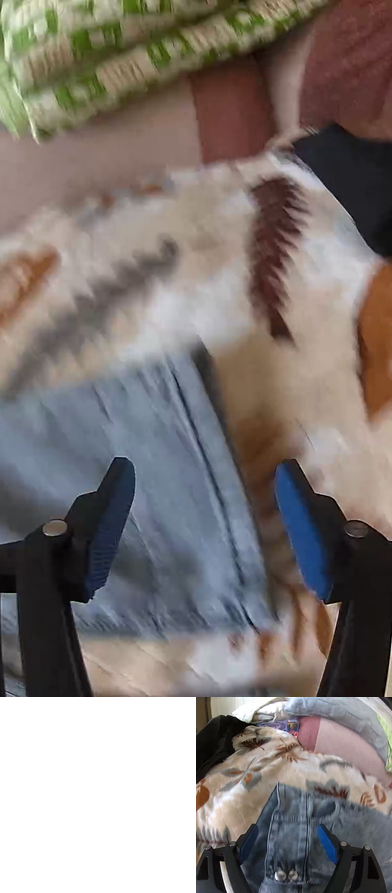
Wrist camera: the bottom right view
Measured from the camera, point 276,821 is 15 centimeters away.
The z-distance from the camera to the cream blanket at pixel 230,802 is 14 centimeters.
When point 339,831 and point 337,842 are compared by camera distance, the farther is point 339,831.
